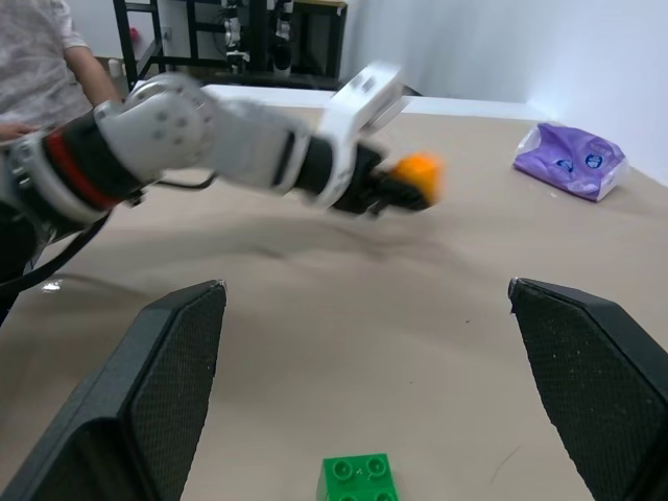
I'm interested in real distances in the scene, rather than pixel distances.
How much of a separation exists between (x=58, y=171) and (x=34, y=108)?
93.9 centimetres

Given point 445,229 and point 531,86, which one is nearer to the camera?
point 445,229

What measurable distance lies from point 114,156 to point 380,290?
0.22m

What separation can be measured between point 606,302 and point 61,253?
0.34m

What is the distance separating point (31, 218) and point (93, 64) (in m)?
0.96

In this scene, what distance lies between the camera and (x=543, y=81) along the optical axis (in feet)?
2.84

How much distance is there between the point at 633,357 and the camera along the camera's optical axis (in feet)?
0.21

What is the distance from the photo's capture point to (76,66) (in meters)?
1.01

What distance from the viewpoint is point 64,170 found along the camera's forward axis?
0.26m

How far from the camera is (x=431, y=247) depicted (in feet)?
1.34

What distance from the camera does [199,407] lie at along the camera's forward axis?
81 millimetres

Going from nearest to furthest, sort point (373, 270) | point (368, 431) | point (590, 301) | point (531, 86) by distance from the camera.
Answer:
point (590, 301)
point (368, 431)
point (373, 270)
point (531, 86)

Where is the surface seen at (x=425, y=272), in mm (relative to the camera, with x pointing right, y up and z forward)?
(86, -21, 375)

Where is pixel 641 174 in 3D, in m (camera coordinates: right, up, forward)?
(0.489, 0.117, 0.647)

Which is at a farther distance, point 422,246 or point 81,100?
point 81,100

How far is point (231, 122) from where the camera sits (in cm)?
29.3

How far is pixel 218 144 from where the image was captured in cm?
29.4

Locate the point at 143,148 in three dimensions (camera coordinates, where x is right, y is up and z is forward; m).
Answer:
(-0.120, 0.065, 0.265)

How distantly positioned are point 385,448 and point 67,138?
27.0 centimetres

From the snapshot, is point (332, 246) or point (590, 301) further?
point (332, 246)

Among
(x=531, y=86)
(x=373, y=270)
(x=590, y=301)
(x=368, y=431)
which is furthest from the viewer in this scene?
(x=531, y=86)

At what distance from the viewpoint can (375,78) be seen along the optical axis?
0.36m

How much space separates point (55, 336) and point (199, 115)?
0.17 m
